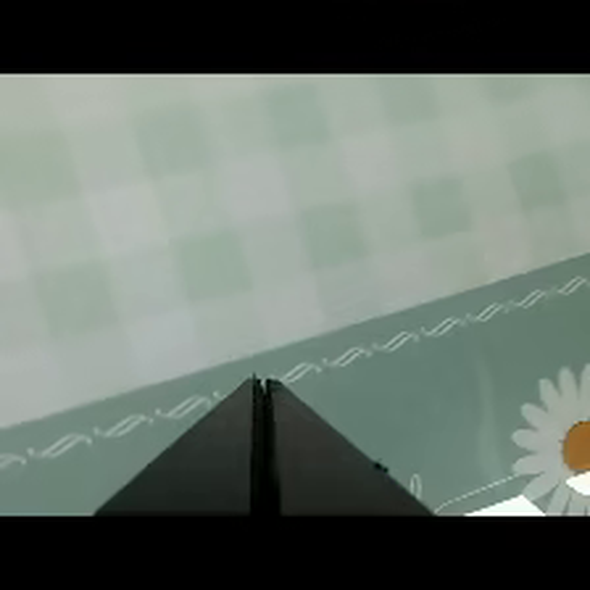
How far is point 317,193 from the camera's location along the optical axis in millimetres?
380

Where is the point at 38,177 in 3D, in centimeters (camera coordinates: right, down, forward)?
(-12.6, -6.8, 33.7)

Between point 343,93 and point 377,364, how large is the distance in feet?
0.553

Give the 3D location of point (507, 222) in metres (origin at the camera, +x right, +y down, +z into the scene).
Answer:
(0.153, -0.055, 0.417)

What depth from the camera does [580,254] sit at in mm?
433

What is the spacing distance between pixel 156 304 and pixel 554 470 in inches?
11.32

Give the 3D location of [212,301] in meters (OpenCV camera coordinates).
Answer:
(-0.036, -0.002, 0.360)

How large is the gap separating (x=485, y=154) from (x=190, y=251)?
0.206 m

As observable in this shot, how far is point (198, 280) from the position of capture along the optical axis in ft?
1.175

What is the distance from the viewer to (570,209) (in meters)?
0.431

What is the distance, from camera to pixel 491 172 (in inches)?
16.31

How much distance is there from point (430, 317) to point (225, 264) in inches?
5.34

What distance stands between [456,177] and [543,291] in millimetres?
98

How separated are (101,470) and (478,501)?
23.8 cm

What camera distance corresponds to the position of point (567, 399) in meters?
0.429

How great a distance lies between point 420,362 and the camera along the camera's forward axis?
0.397 metres

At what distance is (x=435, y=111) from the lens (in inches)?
15.97

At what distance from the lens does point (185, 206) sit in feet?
1.173
